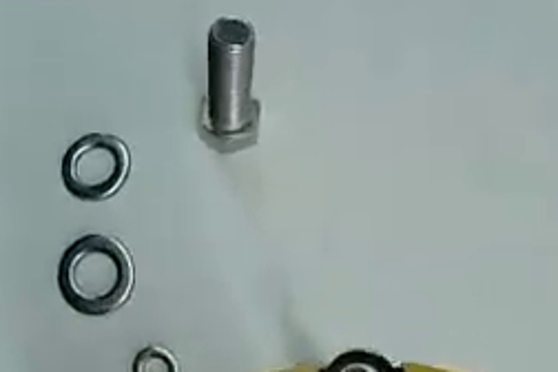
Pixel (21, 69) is zero centimetres above the table.
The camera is twenty centimetres above the table.
